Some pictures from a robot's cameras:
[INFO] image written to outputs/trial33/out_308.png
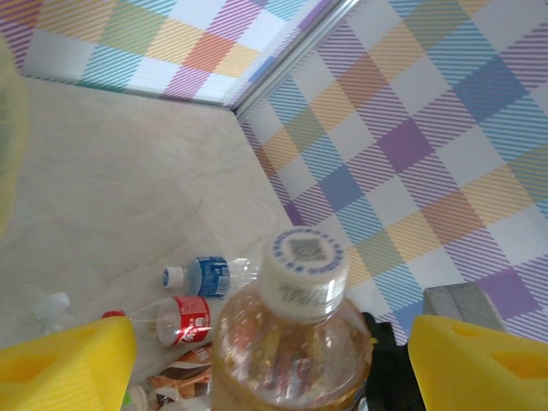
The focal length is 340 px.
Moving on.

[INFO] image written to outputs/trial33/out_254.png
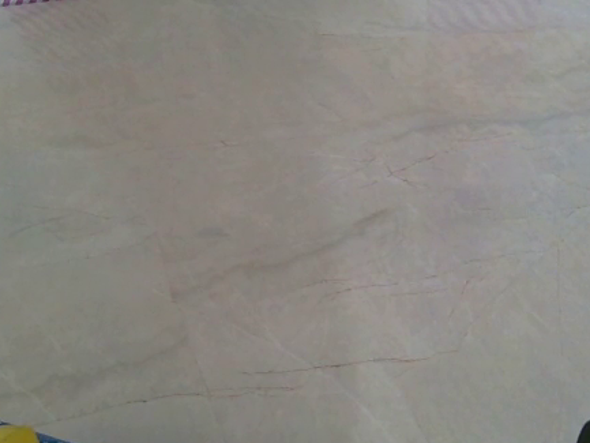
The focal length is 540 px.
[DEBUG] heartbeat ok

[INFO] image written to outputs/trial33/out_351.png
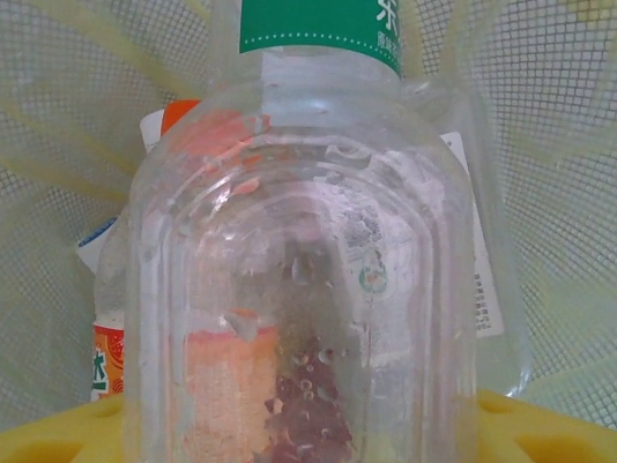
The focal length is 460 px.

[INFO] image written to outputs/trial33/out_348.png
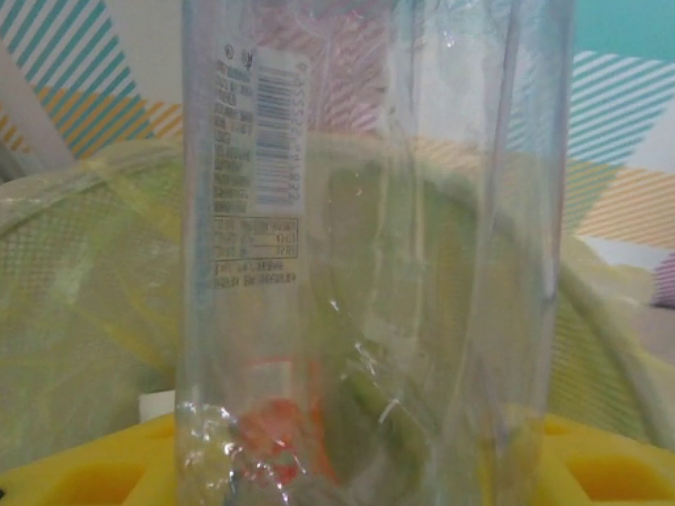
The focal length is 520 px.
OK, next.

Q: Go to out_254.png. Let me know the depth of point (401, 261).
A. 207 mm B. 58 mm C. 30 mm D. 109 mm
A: A. 207 mm
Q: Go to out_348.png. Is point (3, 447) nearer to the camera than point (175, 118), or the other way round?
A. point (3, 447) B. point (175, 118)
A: A. point (3, 447)
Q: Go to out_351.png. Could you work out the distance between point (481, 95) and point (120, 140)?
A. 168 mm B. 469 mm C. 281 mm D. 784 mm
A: A. 168 mm
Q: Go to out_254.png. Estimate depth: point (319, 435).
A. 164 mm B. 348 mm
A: A. 164 mm
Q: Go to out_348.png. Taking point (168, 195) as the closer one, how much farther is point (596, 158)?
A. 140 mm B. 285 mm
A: A. 140 mm
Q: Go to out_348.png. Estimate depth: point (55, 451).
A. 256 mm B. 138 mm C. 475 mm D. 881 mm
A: A. 256 mm
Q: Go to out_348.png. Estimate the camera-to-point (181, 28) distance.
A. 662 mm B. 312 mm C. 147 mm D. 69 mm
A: B. 312 mm
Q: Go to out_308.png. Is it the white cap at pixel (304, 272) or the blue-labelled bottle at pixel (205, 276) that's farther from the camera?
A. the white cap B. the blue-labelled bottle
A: B. the blue-labelled bottle
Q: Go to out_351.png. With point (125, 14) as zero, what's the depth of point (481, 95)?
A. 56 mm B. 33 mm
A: B. 33 mm
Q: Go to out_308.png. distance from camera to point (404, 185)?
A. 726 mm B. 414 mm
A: A. 726 mm
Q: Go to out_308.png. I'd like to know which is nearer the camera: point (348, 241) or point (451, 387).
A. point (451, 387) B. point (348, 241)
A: A. point (451, 387)
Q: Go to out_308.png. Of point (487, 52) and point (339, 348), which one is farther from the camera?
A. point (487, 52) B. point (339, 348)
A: A. point (487, 52)
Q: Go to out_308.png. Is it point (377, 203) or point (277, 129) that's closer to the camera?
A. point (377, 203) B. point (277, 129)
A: A. point (377, 203)
